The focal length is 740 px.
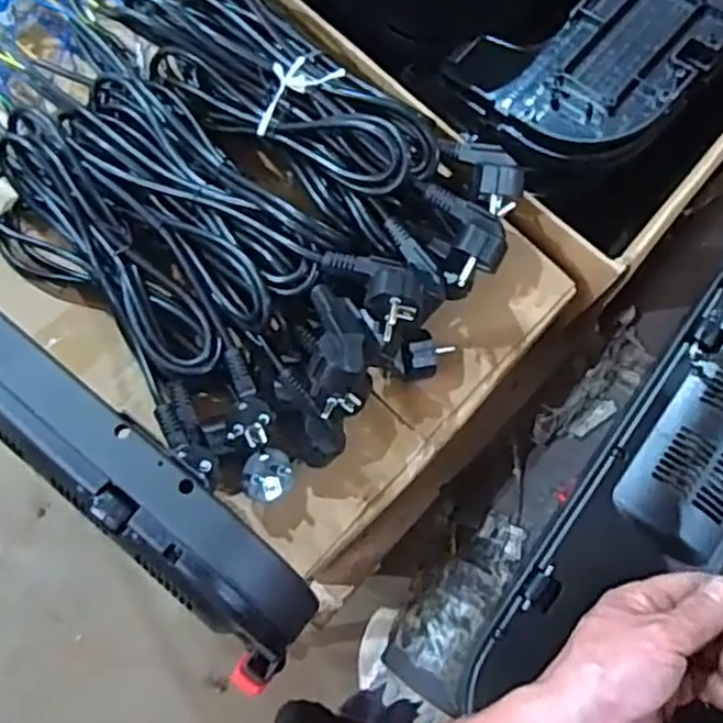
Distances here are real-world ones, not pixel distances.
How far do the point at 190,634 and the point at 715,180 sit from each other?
127.7 centimetres

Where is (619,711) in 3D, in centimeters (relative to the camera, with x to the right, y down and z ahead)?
(15.2, 20.3, 44.4)

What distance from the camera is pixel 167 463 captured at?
44.9 cm

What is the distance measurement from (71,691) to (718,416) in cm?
140.5

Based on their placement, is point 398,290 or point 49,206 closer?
point 398,290

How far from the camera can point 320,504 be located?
55.3 centimetres

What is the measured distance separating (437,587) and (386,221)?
0.299m

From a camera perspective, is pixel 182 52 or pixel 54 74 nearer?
pixel 182 52

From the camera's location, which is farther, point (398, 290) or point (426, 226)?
point (426, 226)

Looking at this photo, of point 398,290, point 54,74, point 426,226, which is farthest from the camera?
point 54,74

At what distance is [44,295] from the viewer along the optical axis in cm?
59.1

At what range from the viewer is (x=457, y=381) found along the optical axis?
0.565 meters

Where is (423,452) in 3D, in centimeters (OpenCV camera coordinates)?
(4.8, 6.5, 55.8)

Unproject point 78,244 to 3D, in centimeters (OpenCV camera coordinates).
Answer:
(-20.9, -9.0, 56.2)

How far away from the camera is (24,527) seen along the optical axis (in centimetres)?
149.9

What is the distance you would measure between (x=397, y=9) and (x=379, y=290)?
0.967 feet

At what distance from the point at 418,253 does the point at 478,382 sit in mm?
113

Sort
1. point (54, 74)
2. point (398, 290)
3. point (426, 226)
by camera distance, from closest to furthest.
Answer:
point (398, 290) → point (426, 226) → point (54, 74)

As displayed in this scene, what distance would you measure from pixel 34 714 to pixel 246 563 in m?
1.332

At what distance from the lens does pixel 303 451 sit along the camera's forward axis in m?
0.524

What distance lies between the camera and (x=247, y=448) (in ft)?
1.724

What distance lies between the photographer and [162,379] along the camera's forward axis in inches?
21.37

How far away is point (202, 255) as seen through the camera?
0.538 meters
